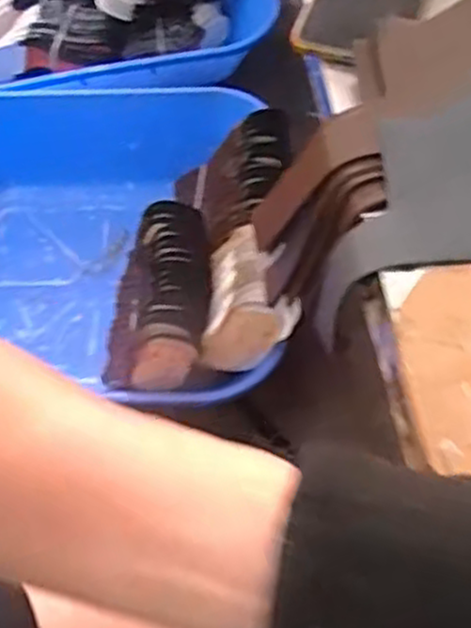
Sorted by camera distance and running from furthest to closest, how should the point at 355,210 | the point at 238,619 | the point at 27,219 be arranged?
the point at 27,219 > the point at 355,210 > the point at 238,619

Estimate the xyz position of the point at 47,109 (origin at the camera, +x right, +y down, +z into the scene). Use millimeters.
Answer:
(-308, -333, 1193)

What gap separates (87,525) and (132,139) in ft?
3.406

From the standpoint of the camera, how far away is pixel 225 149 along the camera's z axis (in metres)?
1.068

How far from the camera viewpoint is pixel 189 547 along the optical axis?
21.9cm

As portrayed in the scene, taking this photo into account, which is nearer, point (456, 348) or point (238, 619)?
point (238, 619)

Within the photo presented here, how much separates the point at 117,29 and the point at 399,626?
1388mm

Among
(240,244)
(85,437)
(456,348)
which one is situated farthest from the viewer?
(240,244)

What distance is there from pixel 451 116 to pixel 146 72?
916mm

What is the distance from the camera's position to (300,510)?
7.67 inches

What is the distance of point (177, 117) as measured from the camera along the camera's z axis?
1.172 m

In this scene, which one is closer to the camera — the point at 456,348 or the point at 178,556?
the point at 178,556

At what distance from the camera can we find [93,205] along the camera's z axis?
127.3cm

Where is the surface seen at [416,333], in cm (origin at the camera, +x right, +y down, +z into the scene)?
(8.8, 0.9, 37.1)

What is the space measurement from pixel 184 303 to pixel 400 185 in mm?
591

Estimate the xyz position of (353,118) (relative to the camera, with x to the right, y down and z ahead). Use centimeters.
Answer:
(6.8, -11.3, 42.4)

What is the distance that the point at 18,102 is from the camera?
3.892 feet

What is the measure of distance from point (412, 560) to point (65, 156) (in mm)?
1135

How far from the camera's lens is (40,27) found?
138.8cm

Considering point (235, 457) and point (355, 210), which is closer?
point (235, 457)

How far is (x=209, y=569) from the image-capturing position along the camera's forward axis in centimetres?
21.5

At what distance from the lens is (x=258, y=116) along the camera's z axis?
1.055m
